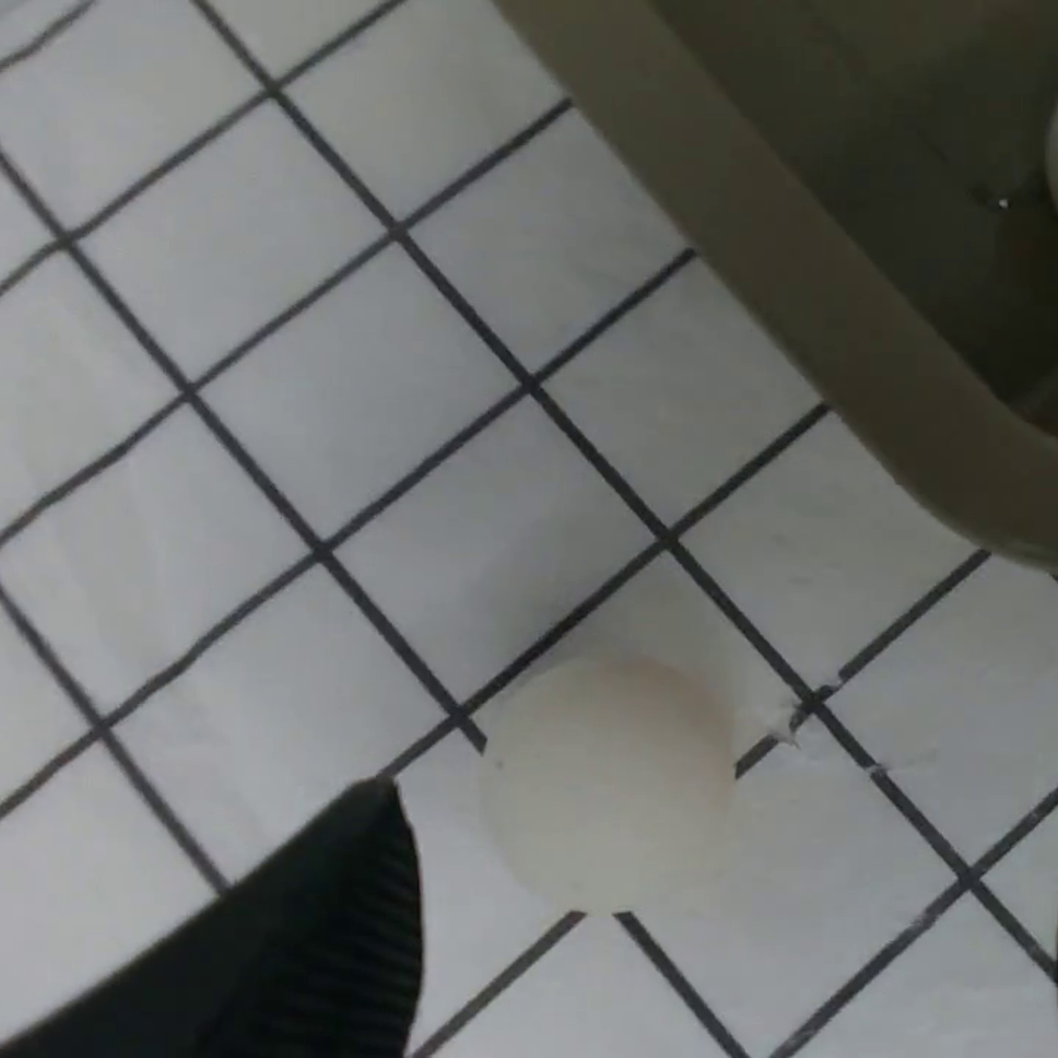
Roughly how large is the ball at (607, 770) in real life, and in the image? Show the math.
True span ~ 4.0 cm
Opposite edges: (607, 660), (607, 913)
Span in the image = 913 - 660 = 253 px
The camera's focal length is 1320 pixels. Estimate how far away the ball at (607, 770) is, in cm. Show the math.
Distance from the camera = focal length * true span / span in the image = 1320 * 4.0 / 253 = 20.9 cm
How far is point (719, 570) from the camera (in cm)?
23.8
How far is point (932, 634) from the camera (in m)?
0.235
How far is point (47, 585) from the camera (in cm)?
24.0
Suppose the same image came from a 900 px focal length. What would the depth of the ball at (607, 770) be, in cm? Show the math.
Distance from the camera = focal length * true span / span in the image = 900 * 4.0 / 253 = 14.2 cm
